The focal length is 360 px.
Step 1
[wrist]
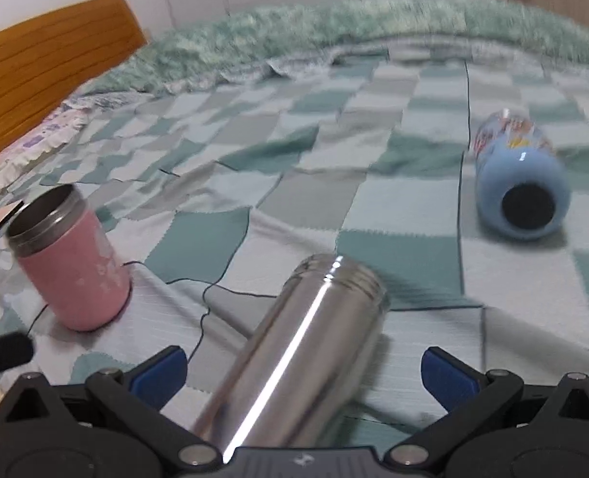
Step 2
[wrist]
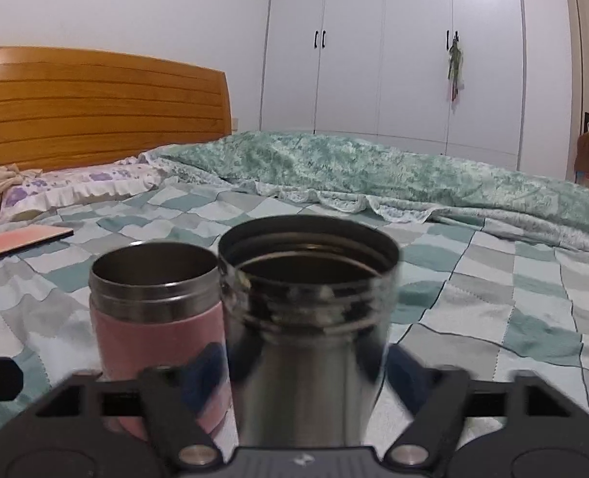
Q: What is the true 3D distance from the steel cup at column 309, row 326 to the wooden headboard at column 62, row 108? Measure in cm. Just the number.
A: 153.0
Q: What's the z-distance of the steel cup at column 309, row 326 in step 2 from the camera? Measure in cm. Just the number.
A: 9.6
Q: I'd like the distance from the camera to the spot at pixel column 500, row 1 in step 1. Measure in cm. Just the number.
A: 78.0
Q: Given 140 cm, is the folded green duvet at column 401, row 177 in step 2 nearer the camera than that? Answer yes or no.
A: Yes
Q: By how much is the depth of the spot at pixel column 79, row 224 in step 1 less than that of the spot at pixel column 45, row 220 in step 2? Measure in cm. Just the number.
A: 49.5
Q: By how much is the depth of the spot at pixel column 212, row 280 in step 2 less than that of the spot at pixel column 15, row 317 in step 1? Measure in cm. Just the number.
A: 10.7
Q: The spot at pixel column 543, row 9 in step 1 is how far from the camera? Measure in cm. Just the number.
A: 130.2
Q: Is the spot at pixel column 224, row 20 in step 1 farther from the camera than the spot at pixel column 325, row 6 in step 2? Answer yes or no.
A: No
